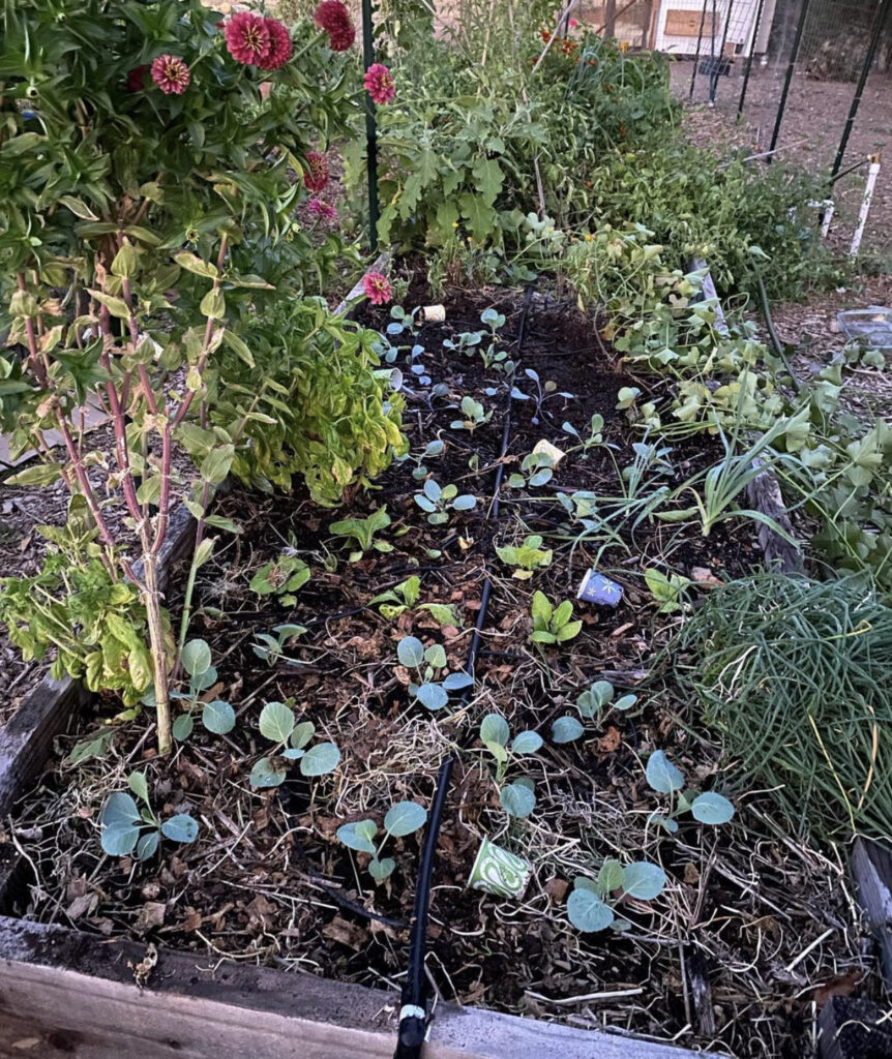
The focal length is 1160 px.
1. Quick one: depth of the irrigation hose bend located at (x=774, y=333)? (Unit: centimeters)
About 326.5 centimeters.
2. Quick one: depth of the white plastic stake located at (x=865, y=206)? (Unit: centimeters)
About 397.0 centimeters.
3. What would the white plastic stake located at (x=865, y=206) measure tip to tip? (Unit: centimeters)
I'd guess 35.2 centimeters.
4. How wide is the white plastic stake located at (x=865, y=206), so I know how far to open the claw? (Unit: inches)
Probably around 1.2 inches.
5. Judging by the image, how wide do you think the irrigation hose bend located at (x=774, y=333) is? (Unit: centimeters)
Maybe 2.1 centimeters.
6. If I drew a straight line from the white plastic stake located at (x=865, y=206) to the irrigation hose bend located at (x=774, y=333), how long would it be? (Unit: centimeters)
Straight line: 103.5 centimeters.
